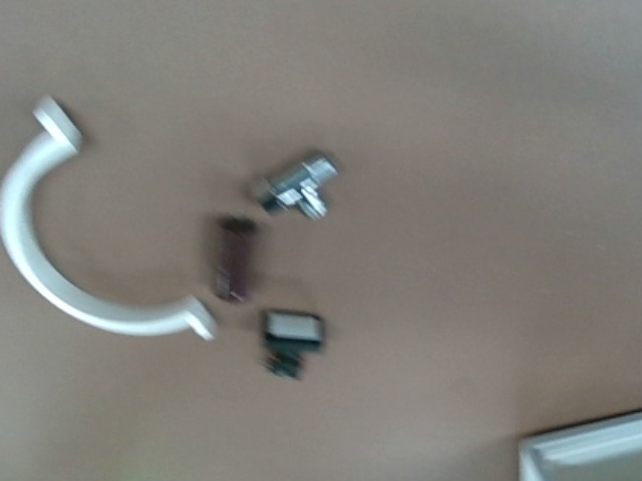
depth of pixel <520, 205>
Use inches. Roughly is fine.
It's 19in away.
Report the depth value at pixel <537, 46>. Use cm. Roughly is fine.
It's about 42cm away.
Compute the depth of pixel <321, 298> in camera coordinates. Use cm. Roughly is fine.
Pixel <321, 298> sits about 50cm away.
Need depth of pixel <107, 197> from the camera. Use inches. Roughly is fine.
It's about 18in away.
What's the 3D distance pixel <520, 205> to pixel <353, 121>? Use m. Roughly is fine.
Close to 0.15m.
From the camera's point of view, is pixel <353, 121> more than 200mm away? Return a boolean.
true
